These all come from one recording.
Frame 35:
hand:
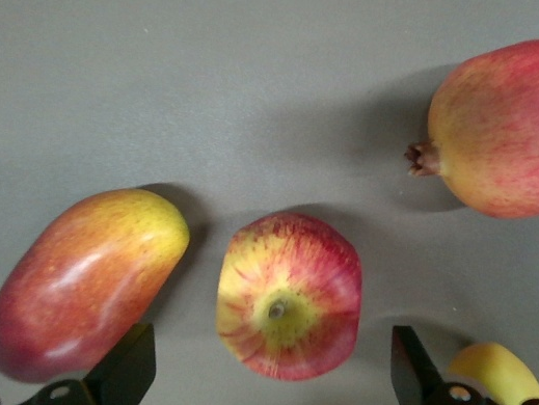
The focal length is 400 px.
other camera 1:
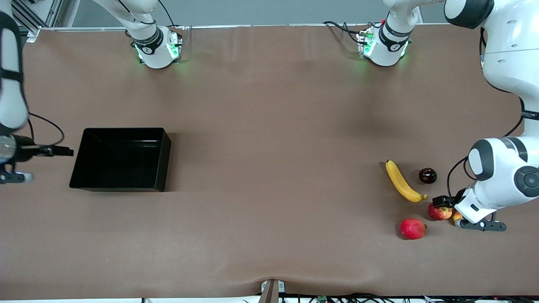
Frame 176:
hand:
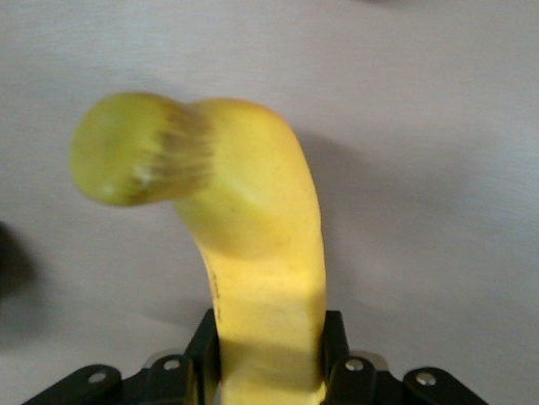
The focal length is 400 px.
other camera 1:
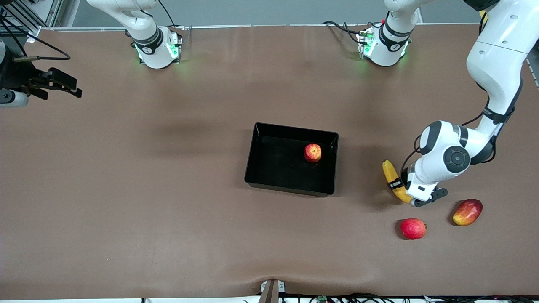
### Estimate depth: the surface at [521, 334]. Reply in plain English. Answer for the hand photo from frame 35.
Maybe 0.213 m.

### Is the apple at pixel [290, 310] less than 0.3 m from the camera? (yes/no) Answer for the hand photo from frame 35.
yes

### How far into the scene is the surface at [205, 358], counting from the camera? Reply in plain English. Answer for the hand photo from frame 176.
It's 0.130 m away.

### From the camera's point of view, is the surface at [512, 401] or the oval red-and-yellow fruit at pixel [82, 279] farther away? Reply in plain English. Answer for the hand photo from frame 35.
Farther: the oval red-and-yellow fruit at pixel [82, 279]

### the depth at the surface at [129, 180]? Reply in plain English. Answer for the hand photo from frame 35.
The depth is 0.233 m.

